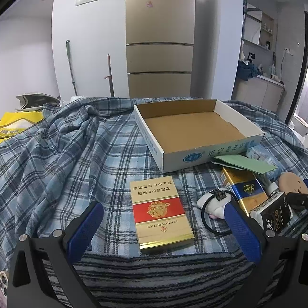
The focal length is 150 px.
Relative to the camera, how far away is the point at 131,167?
0.232m

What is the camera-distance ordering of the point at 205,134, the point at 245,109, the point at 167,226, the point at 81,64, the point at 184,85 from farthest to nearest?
1. the point at 81,64
2. the point at 184,85
3. the point at 245,109
4. the point at 205,134
5. the point at 167,226

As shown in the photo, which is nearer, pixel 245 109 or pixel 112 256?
pixel 112 256

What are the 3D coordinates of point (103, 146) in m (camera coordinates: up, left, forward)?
(0.015, 0.094, 0.259)

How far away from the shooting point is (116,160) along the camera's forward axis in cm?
24.4

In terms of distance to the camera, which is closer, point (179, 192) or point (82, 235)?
point (82, 235)

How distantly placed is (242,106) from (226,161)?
30.0cm

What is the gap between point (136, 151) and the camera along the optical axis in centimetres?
26.2

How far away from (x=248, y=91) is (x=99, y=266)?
1.691 meters

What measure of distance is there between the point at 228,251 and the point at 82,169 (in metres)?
0.243

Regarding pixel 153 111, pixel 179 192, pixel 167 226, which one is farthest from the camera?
pixel 153 111

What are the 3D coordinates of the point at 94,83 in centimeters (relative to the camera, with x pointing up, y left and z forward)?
(80.9, 69.8, 144.0)

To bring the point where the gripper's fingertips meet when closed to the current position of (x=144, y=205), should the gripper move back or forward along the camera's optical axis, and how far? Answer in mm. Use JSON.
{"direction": "forward", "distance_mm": 25}

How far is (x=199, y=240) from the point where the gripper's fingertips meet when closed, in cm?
6.8

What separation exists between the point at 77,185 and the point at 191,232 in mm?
173

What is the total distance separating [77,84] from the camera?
1406mm

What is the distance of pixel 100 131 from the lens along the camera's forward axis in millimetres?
287

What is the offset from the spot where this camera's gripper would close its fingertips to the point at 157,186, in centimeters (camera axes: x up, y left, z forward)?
(0.0, 0.4, 4.5)

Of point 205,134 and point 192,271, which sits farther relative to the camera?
point 205,134

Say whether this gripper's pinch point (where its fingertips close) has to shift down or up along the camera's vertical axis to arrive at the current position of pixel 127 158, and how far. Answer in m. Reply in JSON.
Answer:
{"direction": "up", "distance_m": 0.032}

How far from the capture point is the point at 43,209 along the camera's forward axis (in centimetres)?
14.4

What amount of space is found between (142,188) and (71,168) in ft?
0.432

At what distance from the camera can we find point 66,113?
1.022 ft

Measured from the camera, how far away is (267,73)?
1322 mm

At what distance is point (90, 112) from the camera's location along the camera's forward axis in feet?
1.081

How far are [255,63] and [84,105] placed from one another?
2089 millimetres

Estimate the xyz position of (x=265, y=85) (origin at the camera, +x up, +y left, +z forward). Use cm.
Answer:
(78.3, -120.9, 112.9)
